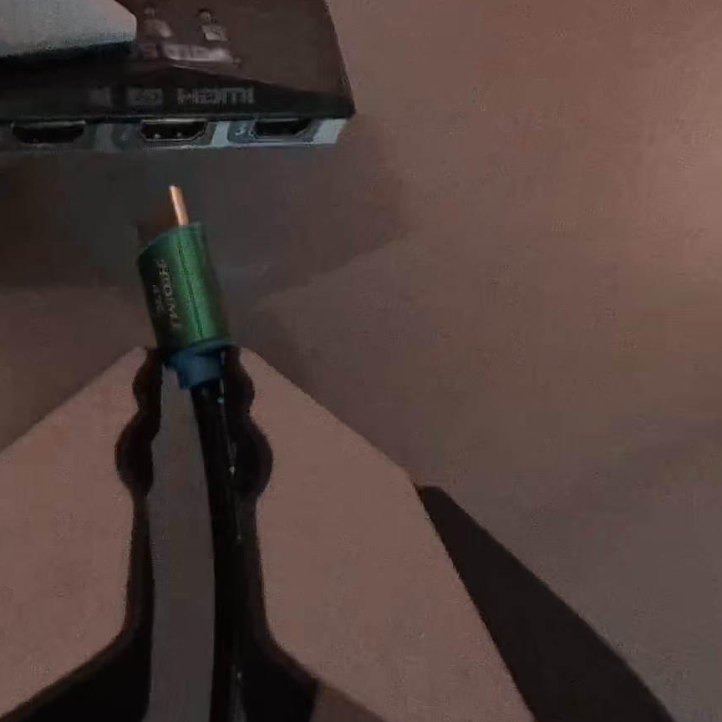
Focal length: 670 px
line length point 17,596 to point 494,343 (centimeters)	15.1
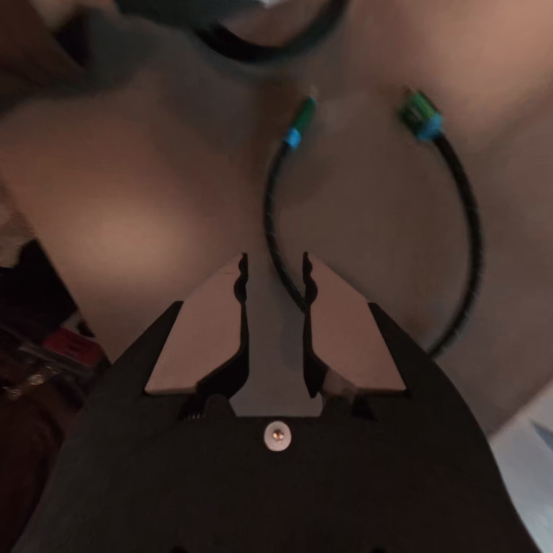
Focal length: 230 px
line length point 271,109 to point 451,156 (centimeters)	14.2
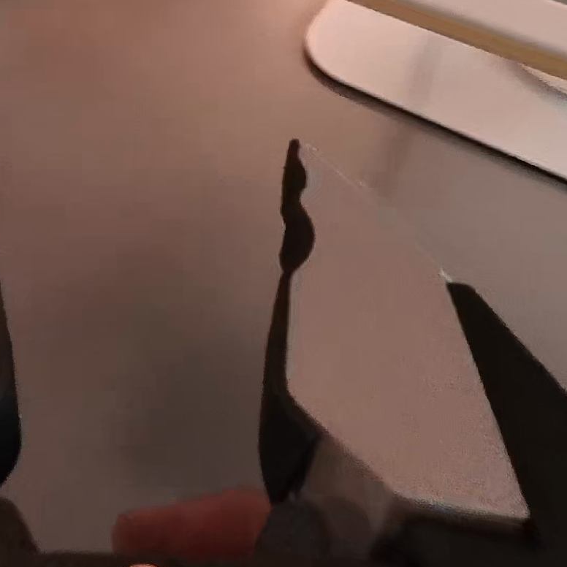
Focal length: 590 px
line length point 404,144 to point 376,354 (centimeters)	18.5
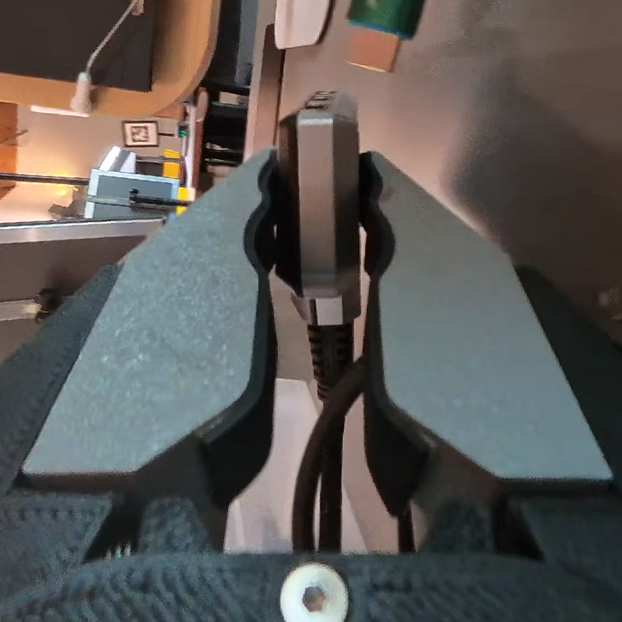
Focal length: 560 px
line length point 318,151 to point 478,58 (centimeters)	8.0
